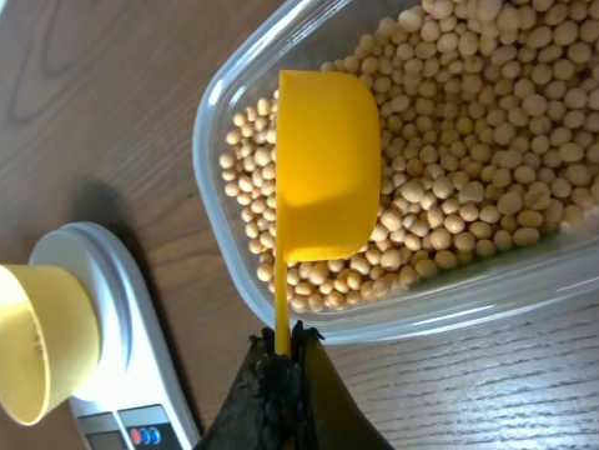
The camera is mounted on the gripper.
Input: In this picture, how far from the camera is the container at (x=464, y=306)?
Output: 12.2 centimeters
Input: Depth reading at the yellow scoop at (x=323, y=163)?
Output: 11.0 centimeters
Input: How far is the spot at pixel (x=592, y=285) from where the picture was taken?
Output: 10.8 centimeters
Input: So how far is the container at (x=464, y=306) from the spot at pixel (x=333, y=288)?
Output: 4.9 centimeters
Input: what depth is the spot at pixel (x=362, y=29) at
Output: 15.3 centimeters
Input: How far away does the spot at pixel (x=442, y=395) sit from the point where this was shot?
Output: 20.2 centimeters
